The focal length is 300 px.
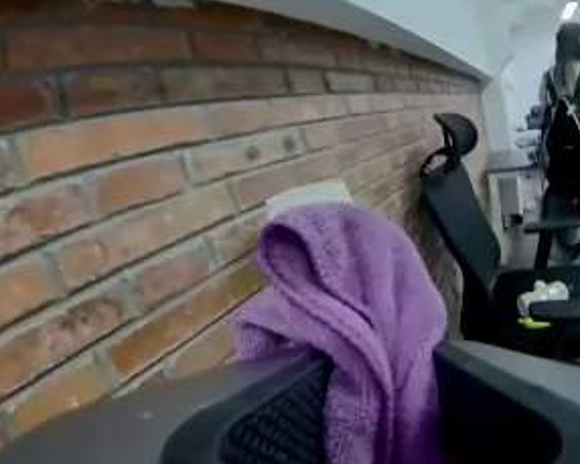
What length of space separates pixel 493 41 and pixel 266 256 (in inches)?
118.42

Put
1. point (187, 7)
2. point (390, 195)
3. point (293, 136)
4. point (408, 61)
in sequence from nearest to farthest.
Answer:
1. point (187, 7)
2. point (293, 136)
3. point (390, 195)
4. point (408, 61)

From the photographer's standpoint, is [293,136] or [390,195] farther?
[390,195]

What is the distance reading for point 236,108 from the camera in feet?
1.517

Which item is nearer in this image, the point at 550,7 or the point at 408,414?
the point at 408,414

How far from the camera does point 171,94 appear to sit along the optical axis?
1.277 feet

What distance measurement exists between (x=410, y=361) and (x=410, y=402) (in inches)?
0.49

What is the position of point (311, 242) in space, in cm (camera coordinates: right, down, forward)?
(0.6, 0.3, 9.4)

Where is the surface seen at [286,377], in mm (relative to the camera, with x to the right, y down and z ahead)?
(-2, 37, 76)

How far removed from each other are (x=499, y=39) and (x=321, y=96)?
254.9cm

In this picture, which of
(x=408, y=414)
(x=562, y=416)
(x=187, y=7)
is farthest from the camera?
(x=187, y=7)

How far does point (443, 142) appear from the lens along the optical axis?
3.914ft

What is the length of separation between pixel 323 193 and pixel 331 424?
331 millimetres

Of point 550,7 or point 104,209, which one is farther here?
point 550,7

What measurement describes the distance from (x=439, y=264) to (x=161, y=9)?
111.5cm

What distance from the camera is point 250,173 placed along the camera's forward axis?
48.3cm

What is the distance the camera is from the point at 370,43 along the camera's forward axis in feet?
2.487

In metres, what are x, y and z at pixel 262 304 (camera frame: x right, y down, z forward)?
(-0.009, 0.024, 0.102)

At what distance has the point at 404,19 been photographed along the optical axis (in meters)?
0.620

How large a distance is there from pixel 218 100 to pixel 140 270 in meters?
0.256

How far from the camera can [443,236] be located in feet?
2.586

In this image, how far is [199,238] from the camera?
423 millimetres

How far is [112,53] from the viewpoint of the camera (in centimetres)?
32.9
